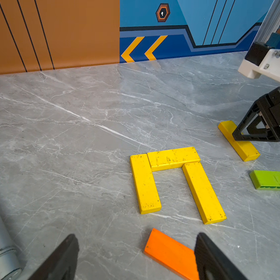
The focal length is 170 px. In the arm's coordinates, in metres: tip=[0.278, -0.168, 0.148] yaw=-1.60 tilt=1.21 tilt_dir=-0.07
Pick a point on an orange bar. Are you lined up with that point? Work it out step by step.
Orange bar: pixel (168, 254)
Spot straight below the gripper: (125, 276)
Offset right in the picture ≈ 0.049 m
Offset up in the picture ≈ 0.018 m
Picture right, in the arm's axes = (cos(yaw), sin(yaw)) = (cos(-1.60), sin(-1.60)) = (-0.029, -1.000)
Picture up, in the arm's axes = (-sin(yaw), cos(yaw)) = (1.000, -0.029)
Move = offset right · picture right + offset up · picture up = 0.049 · (-0.029, -1.000) + 0.018 · (1.000, -0.029) = (0.017, -0.050) m
New position = tip + move = (0.278, -0.168) + (0.017, -0.050) = (0.295, -0.218) m
Length of the move = √(0.017² + (-0.050)²) = 0.053 m
Lined up (within 0.02 m)? 0.053 ≥ 0.02, so no
